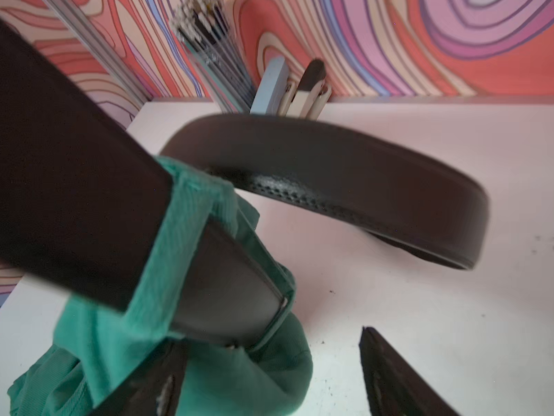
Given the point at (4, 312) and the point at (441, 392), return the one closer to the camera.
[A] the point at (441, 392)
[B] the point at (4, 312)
A
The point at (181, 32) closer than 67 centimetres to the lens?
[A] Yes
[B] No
A
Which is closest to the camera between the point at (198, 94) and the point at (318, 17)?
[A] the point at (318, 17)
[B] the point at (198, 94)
A
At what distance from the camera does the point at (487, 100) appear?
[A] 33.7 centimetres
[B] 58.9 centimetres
A
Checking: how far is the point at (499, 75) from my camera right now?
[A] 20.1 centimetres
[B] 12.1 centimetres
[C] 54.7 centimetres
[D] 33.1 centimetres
D
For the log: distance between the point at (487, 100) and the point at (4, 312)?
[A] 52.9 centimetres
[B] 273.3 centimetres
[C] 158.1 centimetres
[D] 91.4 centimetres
D
